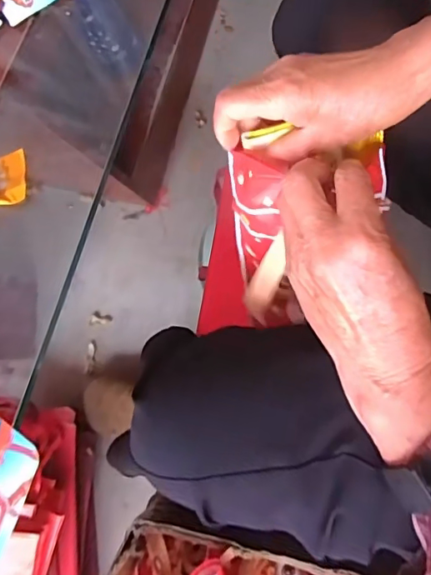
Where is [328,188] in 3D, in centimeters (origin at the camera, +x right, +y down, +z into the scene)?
(7.5, -6.8, 30.0)

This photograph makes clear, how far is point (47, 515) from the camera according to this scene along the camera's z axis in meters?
0.737

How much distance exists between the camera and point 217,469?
31.9 centimetres

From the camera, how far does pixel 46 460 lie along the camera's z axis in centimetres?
76.9

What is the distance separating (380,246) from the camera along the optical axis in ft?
0.856

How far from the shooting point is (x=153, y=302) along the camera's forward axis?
0.846 m

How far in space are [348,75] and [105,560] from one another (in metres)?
0.767

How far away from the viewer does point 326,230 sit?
0.878ft

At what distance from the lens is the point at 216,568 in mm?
477

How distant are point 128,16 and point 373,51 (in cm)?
59.0

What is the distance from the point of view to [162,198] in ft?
2.781

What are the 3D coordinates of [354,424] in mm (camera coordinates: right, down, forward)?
(83, 69, 310)

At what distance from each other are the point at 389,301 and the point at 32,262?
716 mm

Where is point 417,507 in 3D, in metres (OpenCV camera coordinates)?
(0.105, 0.101, 0.285)

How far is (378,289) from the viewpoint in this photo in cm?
26.6

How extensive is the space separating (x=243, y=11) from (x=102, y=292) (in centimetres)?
61.8
